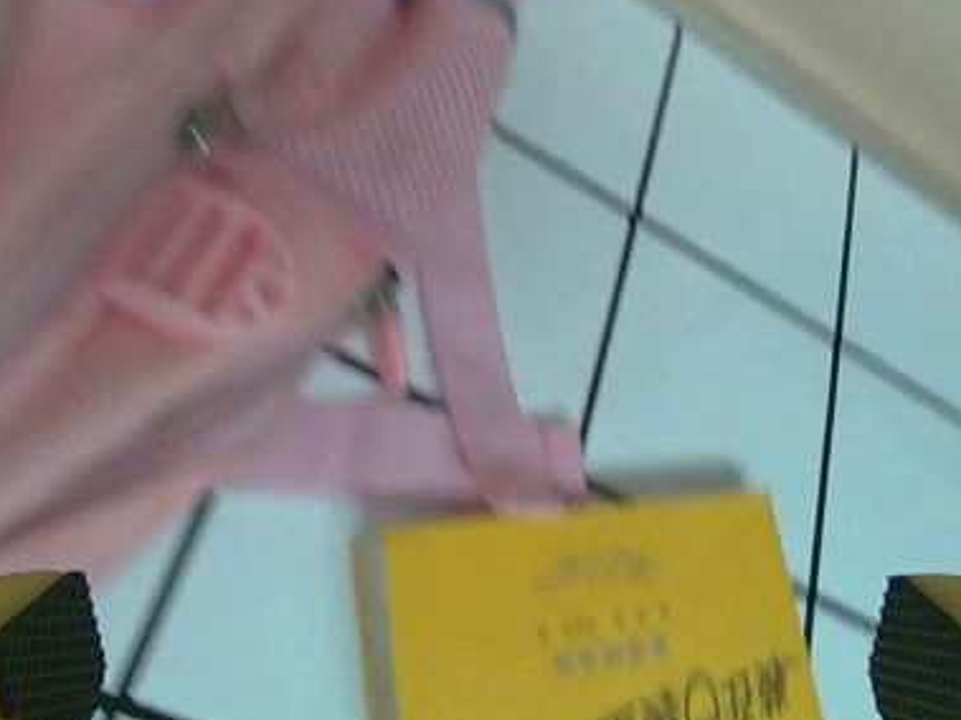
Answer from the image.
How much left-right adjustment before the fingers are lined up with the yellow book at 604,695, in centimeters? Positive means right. +3.3
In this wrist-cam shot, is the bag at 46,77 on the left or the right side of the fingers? left
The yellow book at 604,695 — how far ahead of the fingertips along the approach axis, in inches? 4.6
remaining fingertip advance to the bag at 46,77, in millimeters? 135
